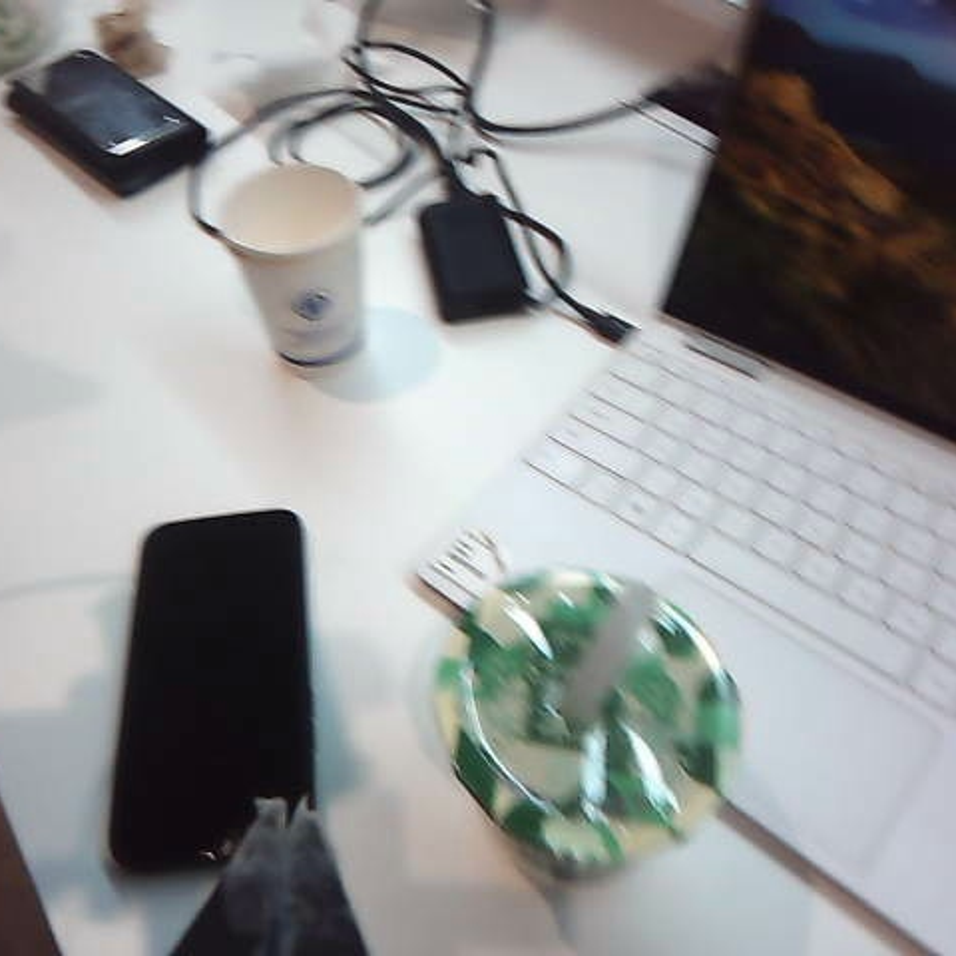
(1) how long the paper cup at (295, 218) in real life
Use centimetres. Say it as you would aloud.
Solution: ten centimetres
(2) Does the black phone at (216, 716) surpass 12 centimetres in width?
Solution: no
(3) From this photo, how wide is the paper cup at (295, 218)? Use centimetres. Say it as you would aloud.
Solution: six centimetres
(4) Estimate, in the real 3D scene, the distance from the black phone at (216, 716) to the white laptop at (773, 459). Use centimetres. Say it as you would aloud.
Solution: twenty-eight centimetres
